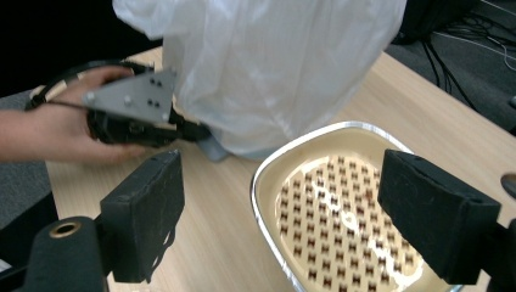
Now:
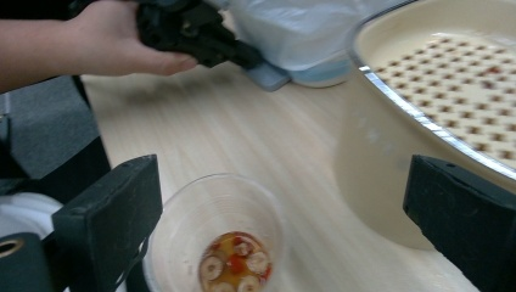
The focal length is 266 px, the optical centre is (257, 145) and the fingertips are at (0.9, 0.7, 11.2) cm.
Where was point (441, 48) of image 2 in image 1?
[336, 167]
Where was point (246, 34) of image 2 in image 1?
[193, 117]
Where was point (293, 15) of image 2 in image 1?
[226, 120]
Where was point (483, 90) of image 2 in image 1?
[357, 217]
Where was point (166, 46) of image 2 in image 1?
[114, 141]
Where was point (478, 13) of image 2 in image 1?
[363, 143]
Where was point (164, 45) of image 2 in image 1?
[113, 140]
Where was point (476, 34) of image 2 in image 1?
[362, 158]
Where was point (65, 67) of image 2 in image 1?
[19, 158]
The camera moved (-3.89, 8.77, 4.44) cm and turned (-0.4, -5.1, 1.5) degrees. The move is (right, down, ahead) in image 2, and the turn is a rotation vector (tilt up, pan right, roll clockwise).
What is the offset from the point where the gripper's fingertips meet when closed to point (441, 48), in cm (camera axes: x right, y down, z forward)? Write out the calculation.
Match in image 1: (336, 167)
Lens distortion: small
Without the rotation = (336, 167) rotated by (0.4, 5.1, -1.5) degrees = (363, 163)
Parallax in y = 163 − 48 = 115 px
Pixels from centre = 163 − 145 = 18 px
Depth = (focal length × move down − pixels from centre × move ahead) ÷ parallax = (266 × 8.77 − 18 × 4.44) ÷ 115 = (2332.82 − 79.92) ÷ 115 = 2252.9 ÷ 115 = 19.6 cm
Right of the camera ≈ 13.7 cm
Down from the camera ≈ -7.3 cm
Offset = (right, down, depth) − fingertips = (13.7, -7.3, 19.6) − (0.9, 0.7, 11.2) = (12.8, -8.0, 8.4) cm
Between the fingers? no
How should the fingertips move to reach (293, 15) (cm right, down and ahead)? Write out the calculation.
Match in image 1: (226, 120)
Lens distortion: small
Without the rotation = (226, 120) rotated by (0.4, 5.1, -1.5) degrees = (249, 119)
Parallax in y = 119 − 15 = 104 px
Pixels from centre = 119 − 145 = -26 px
Depth = (focal length × move down − pixels from centre × move ahead) ÷ parallax = (266 × 8.77 − (-26) × 4.44) ÷ 104 = (2332.82 − (-115.44)) ÷ 104 = 2448.26 ÷ 104 = 23.5 cm
Right of the camera = (x − centre x) × depth ÷ focal length = (293 − 257) × 23.5 ÷ 266 = 3.2 cm
Down from the camera = (y − centre y) × depth ÷ focal length = (15 − 145) × 23.5 ÷ 266 = -11.5 cm
Offset = (right, down, depth) − fingertips = (3.2, -11.5, 23.5) − (0.9, 0.7, 11.2) = (2.3, -12.2, 12.3) cm
Between the fingers? no
